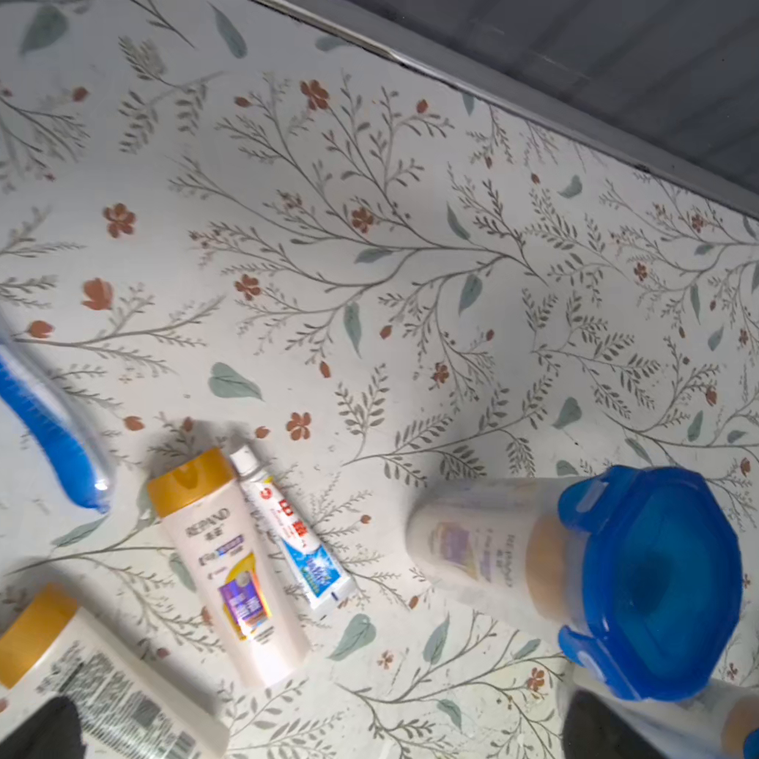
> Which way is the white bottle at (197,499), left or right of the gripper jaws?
Looks like left.
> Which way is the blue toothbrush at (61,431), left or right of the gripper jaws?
Looks like left.
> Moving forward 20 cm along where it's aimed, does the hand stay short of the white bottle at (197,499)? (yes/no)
no
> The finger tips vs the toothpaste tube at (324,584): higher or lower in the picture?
In the picture, the finger tips appear lower than the toothpaste tube at (324,584).
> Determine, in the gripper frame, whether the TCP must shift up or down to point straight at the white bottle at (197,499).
It's down in the gripper's frame.
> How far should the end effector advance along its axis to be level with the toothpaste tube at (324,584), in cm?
Approx. 15.9 cm.
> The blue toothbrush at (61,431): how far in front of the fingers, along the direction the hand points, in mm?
148 mm ahead.
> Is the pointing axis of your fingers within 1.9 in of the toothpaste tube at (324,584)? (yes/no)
no
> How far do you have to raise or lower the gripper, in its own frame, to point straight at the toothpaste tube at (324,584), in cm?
It's 11.3 cm down.
